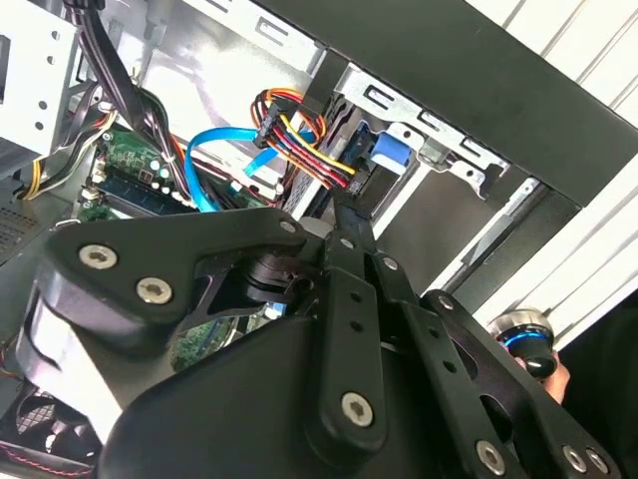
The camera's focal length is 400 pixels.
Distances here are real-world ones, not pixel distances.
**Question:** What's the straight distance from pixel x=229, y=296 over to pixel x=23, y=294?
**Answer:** Roughly 0.344 metres.

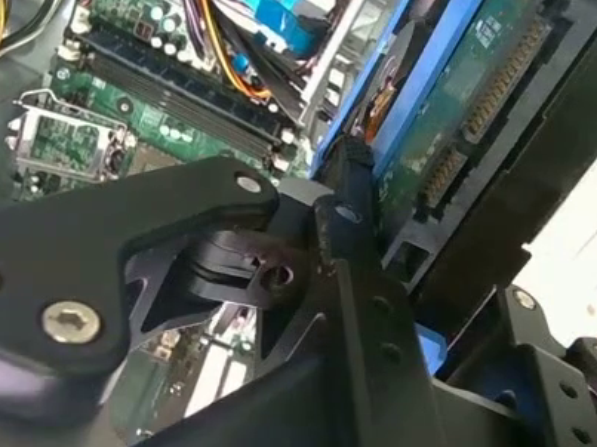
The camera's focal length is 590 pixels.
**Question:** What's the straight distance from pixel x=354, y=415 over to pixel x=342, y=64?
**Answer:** Roughly 0.208 metres.

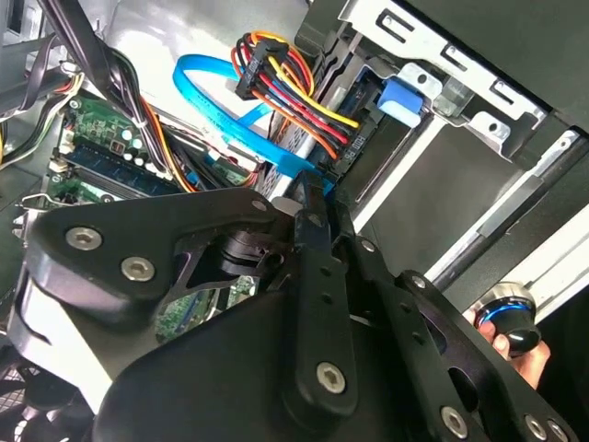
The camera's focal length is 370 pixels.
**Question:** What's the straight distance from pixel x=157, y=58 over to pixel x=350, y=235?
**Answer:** Roughly 0.232 metres.

